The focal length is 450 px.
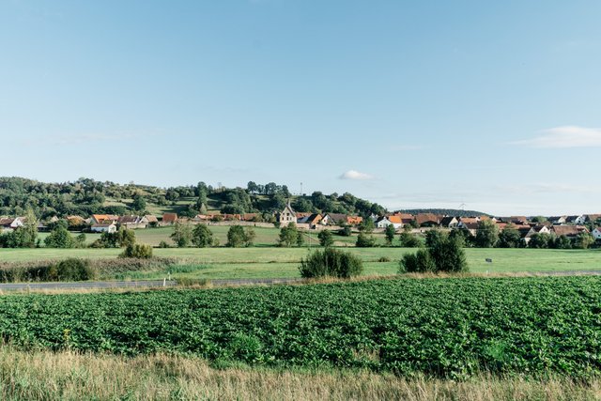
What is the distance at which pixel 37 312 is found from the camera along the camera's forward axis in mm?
21531

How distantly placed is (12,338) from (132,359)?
5.81 meters

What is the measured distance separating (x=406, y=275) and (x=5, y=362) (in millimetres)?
35019

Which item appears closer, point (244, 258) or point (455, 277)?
point (455, 277)

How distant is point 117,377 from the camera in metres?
9.35

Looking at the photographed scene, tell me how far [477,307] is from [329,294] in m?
9.24

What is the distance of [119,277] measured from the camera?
4925cm

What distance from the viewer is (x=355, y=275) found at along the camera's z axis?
41.5m

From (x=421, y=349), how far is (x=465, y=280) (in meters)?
25.5

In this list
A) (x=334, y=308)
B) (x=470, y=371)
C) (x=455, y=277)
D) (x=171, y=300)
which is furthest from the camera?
(x=455, y=277)

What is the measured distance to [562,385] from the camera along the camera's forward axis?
9586 millimetres

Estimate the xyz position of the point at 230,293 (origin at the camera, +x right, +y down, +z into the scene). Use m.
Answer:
(-4.51, 5.99, 28.94)

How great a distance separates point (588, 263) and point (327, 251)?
4285cm

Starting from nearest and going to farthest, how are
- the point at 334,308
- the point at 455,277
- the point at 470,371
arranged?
the point at 470,371, the point at 334,308, the point at 455,277

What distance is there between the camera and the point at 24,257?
2702 inches

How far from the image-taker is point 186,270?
55.7 metres

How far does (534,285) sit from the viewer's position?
1220 inches

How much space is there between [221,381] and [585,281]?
33684 mm

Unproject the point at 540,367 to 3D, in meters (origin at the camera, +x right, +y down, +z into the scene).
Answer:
(6.19, 4.32, 11.59)

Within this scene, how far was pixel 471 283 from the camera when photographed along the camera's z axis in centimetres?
3362

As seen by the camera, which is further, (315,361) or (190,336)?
(190,336)

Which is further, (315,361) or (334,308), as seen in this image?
(334,308)

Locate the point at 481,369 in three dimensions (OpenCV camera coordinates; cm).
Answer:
(460, 430, 1141)
